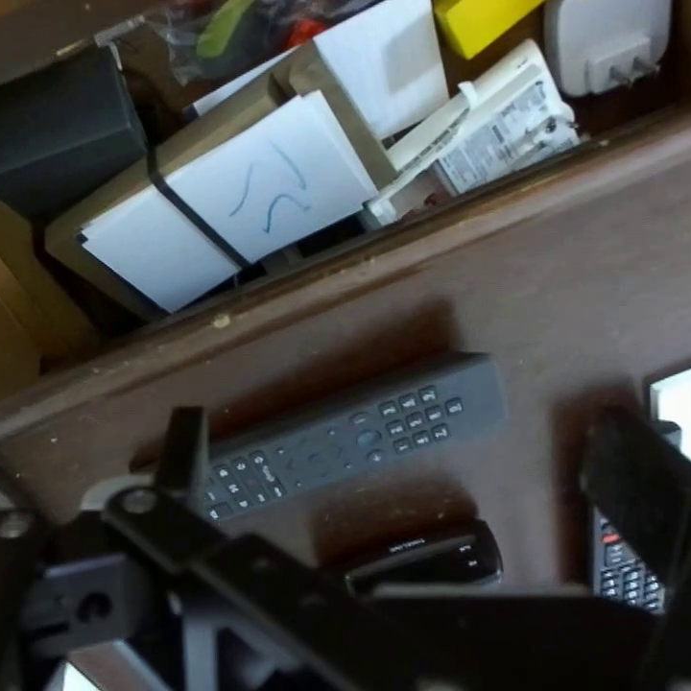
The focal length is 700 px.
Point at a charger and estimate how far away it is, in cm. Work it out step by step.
Pixel: (606, 43)
Edge pixels: (546, 49), (666, 49)
Apparent span = 666 - 546 = 120 px
True span ≈ 6.3 cm
Distance = focal length * true span / apparent span = 700 * 6.3 / 120 = 36.8 cm
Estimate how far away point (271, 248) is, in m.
0.362
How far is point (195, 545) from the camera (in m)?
0.099
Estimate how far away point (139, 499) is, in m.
0.115
